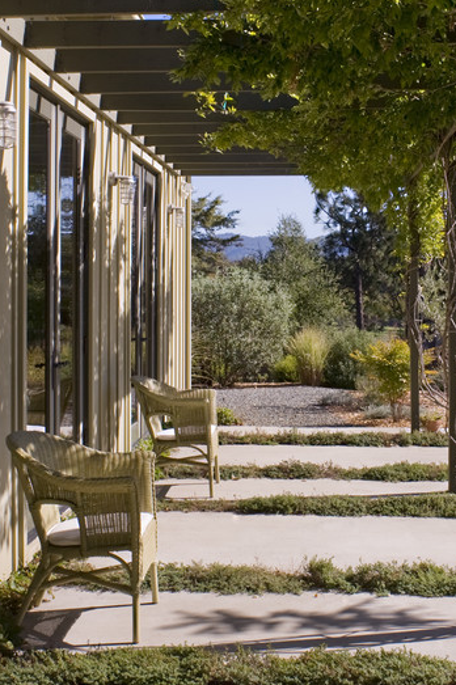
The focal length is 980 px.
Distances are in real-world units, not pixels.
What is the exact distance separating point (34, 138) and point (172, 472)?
367 cm

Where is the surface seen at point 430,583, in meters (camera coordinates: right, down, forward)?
(1.01, 1.20, 4.88)

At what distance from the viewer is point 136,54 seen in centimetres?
620

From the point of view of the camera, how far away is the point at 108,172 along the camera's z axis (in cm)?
780

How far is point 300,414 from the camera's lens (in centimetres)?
1306

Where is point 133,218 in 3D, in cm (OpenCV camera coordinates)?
(-87, -115, 905)

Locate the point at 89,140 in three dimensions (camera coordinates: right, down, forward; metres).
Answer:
(-1.01, -1.48, 7.16)

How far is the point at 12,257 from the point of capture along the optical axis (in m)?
5.13

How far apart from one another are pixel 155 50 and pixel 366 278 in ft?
60.2

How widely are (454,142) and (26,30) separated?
3.24 meters

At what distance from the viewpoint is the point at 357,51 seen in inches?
210

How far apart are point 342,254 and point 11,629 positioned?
21.2m

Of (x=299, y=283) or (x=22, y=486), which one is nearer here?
(x=22, y=486)

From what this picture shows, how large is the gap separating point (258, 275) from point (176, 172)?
5.88m

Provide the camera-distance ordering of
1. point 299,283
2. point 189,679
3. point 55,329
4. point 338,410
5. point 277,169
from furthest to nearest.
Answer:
1. point 299,283
2. point 338,410
3. point 277,169
4. point 55,329
5. point 189,679

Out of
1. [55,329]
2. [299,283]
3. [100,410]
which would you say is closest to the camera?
[55,329]

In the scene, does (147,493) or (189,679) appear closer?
(189,679)

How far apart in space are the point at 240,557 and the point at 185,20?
2933 mm

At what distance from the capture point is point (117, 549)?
4366 mm

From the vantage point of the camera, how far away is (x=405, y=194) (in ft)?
31.1

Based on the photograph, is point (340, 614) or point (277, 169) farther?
point (277, 169)

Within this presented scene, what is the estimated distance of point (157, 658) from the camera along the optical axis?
398 cm

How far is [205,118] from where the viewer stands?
809 centimetres
